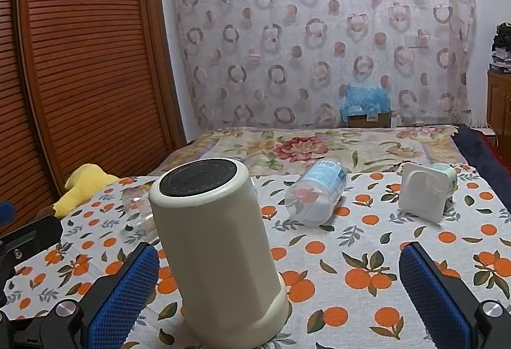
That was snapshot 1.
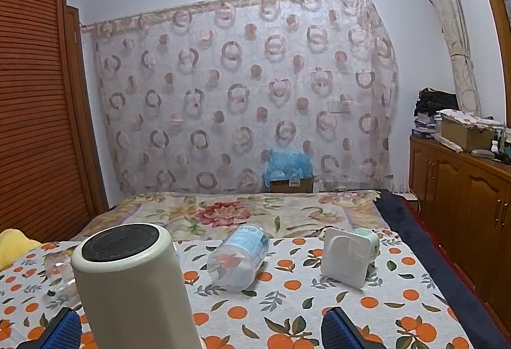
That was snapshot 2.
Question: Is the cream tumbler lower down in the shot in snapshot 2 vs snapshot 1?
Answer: yes

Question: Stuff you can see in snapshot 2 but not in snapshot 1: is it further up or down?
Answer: up

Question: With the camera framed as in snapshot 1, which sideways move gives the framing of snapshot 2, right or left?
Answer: right

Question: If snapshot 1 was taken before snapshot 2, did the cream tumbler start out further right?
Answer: yes

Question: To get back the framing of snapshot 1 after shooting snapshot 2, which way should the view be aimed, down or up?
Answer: down

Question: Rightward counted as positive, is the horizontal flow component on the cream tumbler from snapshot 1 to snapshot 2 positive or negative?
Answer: negative

